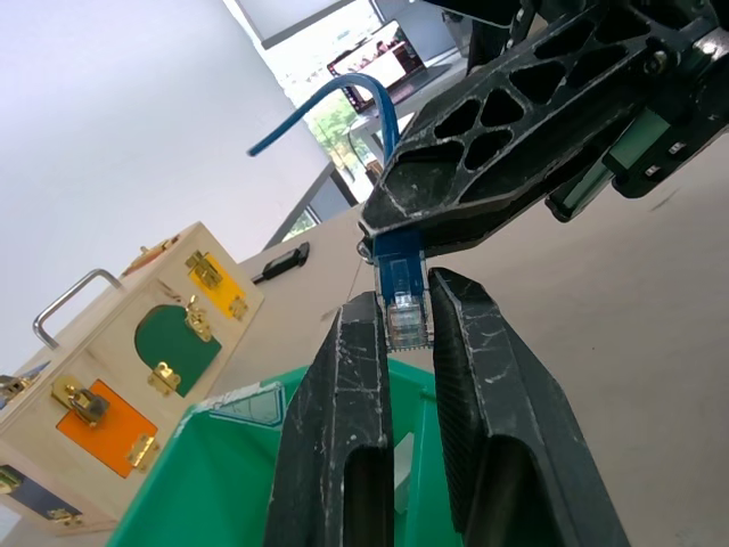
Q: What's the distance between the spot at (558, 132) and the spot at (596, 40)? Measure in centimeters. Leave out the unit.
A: 2.1
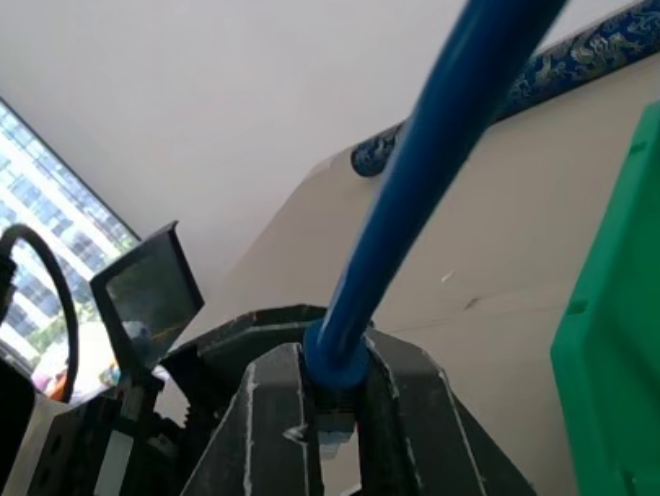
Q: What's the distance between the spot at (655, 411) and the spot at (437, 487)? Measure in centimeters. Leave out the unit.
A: 17.1
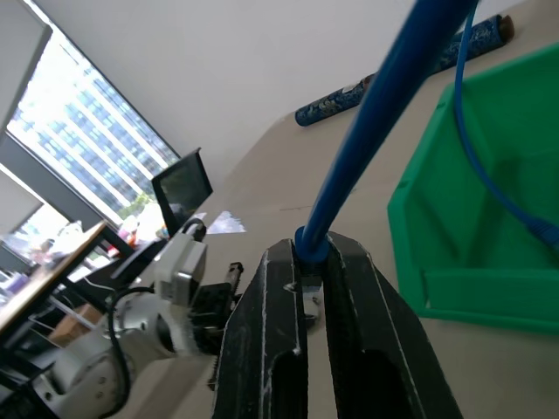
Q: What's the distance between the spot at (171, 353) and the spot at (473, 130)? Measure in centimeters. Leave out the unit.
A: 30.3
